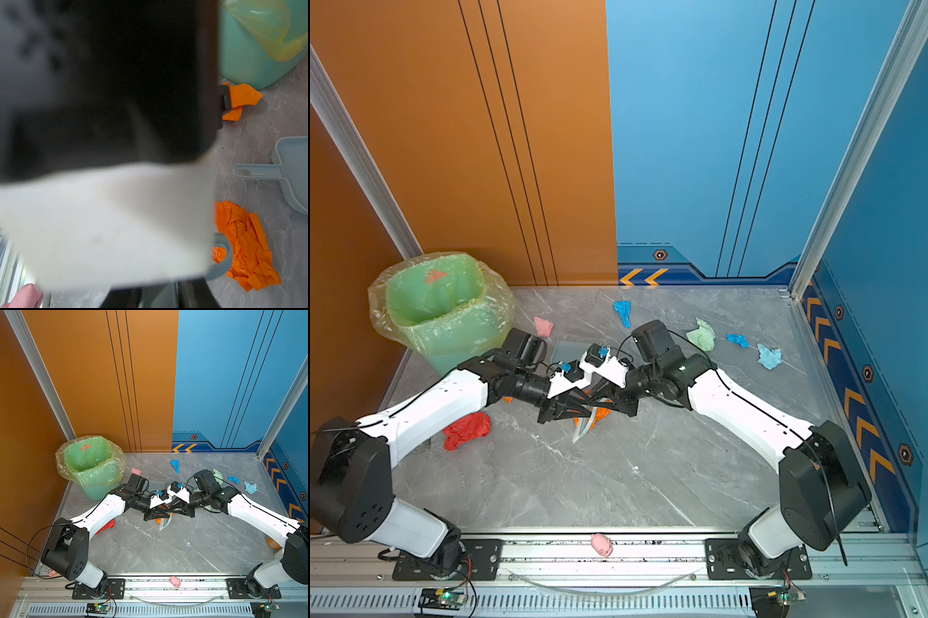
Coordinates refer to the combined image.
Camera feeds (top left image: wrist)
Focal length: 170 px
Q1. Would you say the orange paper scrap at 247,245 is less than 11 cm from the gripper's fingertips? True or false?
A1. False.

